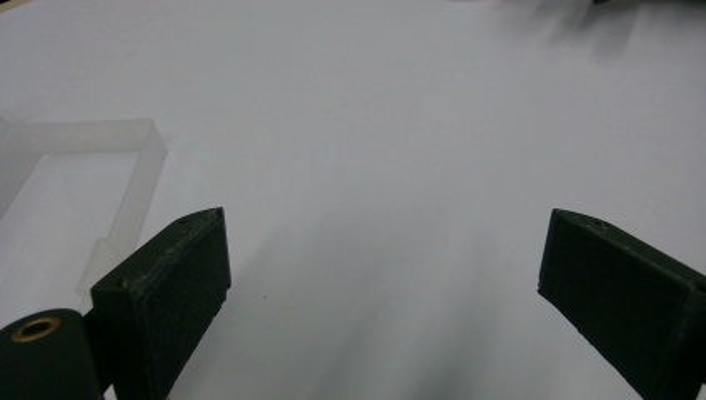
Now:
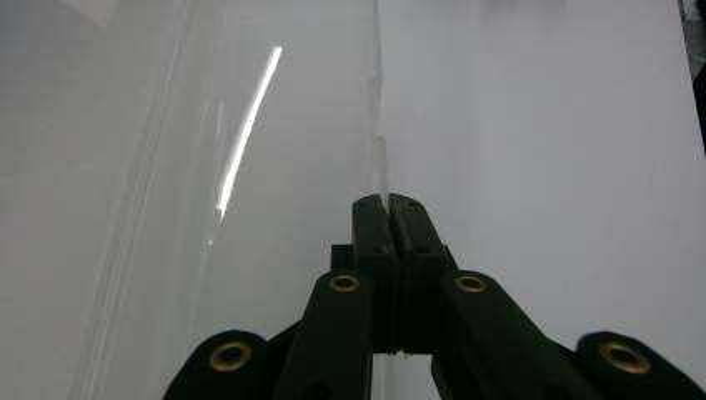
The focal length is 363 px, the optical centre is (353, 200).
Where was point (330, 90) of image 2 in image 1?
[385, 62]
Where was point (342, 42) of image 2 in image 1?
[407, 34]
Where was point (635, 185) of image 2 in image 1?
[638, 197]
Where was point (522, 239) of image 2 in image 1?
[518, 206]
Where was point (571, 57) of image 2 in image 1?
[605, 94]
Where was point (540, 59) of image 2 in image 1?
[576, 88]
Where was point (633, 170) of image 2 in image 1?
[640, 185]
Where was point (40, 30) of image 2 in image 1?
out of view
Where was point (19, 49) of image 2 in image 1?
out of view
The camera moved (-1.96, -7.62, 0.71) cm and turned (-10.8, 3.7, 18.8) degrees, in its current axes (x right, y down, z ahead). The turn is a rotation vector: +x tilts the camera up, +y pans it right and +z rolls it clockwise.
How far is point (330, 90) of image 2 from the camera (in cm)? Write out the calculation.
Same point in image 1: (385, 62)
Lens distortion: small
Corrected for the turn = (385, 62) rotated by (10.8, -3.7, -18.8) degrees = (301, -22)
Disparity in y = -22 − 90 = -112 px
Pixels from centre = -22 − 200 = -222 px
Depth = (focal length × move down − pixels from centre × move ahead) / disparity = (363 × (-7.62) − (-222) × 0.71) / (-112) = (-2766.06 − (-157.62)) / (-112) = -2608.44 / (-112) = 23.3 cm
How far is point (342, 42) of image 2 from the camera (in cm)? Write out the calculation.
Same point in image 1: (407, 34)
Lens distortion: small
Corrected for the turn = (407, 34) rotated by (10.8, -3.7, -18.8) degrees = (314, -62)
Disparity in y = -62 − 42 = -104 px
Pixels from centre = -62 − 200 = -262 px
Depth = (focal length × move down − pixels from centre × move ahead) / disparity = (363 × (-7.62) − (-262) × 0.71) / (-104) = (-2766.06 − (-186.02)) / (-104) = -2580.04 / (-104) = 24.8 cm
